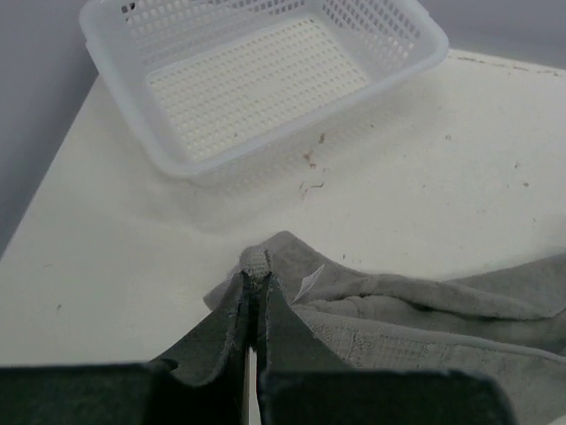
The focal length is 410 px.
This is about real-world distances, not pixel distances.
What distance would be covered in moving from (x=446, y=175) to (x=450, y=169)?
0.011 meters

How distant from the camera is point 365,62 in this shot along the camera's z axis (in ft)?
1.790

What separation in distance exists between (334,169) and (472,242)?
17.8 cm

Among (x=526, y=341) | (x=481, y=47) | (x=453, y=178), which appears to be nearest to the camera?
(x=526, y=341)

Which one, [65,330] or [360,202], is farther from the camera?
[360,202]

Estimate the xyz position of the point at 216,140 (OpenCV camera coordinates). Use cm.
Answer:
(-8.1, -8.8, 49.3)

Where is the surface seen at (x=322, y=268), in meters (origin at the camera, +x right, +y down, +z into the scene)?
(0.041, 0.058, 0.413)

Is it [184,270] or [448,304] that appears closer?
[448,304]

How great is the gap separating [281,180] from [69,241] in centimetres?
24.3

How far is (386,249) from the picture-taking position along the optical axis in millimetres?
447

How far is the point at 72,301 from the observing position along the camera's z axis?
409 millimetres

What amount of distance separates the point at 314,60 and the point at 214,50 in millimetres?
139

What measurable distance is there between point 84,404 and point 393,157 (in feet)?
1.635

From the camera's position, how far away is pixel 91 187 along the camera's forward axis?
1.525 feet

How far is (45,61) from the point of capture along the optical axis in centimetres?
48.1

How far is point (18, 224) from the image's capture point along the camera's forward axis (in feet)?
1.484

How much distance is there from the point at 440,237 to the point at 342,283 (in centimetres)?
13.6

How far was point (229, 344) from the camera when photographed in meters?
0.084

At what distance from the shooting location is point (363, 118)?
0.521m

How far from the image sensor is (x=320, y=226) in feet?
1.493

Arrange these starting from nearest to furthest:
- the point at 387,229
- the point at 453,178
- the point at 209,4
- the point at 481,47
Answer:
the point at 387,229
the point at 453,178
the point at 209,4
the point at 481,47

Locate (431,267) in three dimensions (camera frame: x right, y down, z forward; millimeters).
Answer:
(163, 61, 440)

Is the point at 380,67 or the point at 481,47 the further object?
the point at 481,47
